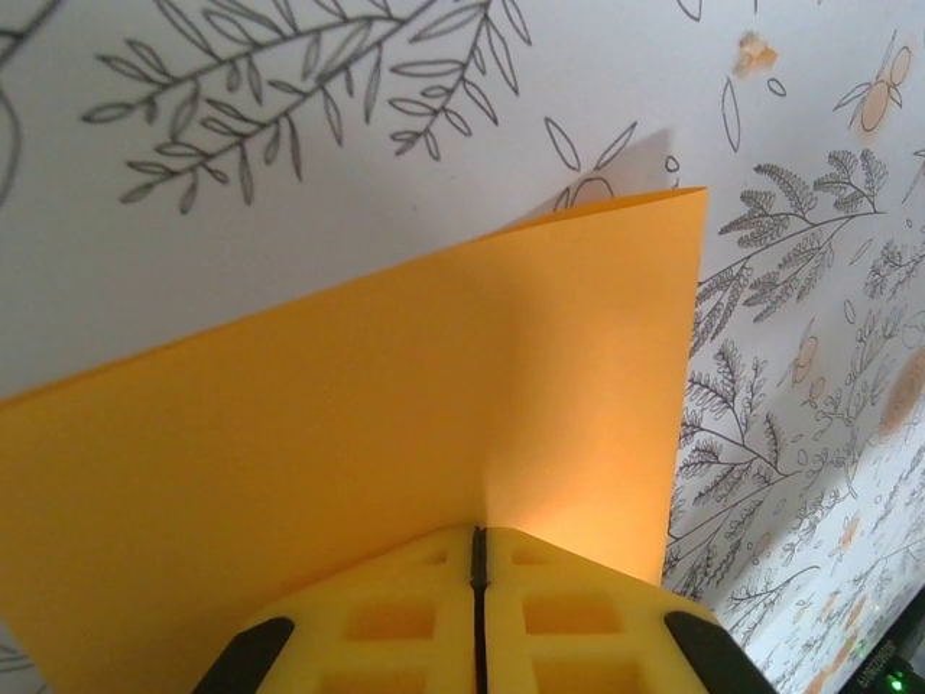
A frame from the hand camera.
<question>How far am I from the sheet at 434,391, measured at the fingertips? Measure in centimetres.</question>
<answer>3.4 cm</answer>
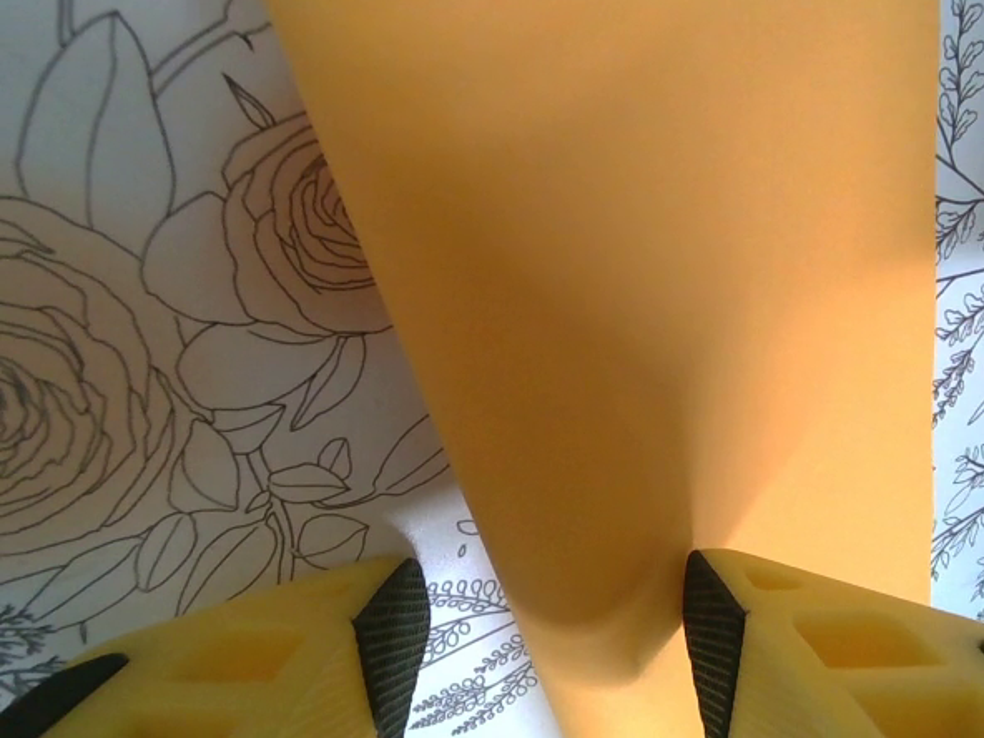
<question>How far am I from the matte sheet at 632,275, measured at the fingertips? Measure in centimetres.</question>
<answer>4.5 cm</answer>
